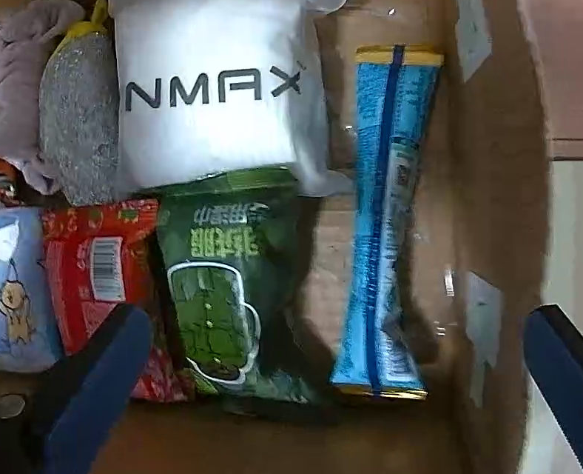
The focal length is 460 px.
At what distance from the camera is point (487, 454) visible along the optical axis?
0.476 ft

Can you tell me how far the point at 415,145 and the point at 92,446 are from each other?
0.167 meters

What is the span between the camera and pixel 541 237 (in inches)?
4.38

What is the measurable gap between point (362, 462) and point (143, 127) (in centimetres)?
16.8

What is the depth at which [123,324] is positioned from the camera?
0.324 ft

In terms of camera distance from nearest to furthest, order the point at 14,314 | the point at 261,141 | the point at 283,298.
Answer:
the point at 261,141 → the point at 283,298 → the point at 14,314

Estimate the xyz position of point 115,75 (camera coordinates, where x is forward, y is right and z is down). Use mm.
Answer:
(223, -97, -83)

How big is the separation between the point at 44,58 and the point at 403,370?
0.245m

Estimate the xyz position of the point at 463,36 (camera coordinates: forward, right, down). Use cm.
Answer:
(17.0, 7.2, -8.3)

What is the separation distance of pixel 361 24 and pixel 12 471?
228 millimetres

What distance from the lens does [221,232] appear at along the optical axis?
18.5 cm

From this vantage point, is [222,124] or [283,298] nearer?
[222,124]

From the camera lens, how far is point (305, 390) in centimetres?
20.3

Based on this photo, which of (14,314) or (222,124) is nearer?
(222,124)

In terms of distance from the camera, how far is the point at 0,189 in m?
0.229

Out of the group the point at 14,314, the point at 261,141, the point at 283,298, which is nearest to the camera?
the point at 261,141

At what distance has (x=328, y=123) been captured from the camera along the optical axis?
198mm

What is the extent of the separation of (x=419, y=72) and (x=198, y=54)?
0.099 meters

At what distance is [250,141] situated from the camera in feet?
0.578

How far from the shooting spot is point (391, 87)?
195 mm

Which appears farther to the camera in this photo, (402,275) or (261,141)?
(402,275)

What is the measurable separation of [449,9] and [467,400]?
7.05 inches

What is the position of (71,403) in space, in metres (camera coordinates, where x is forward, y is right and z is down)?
(0.075, -0.041, 0.032)
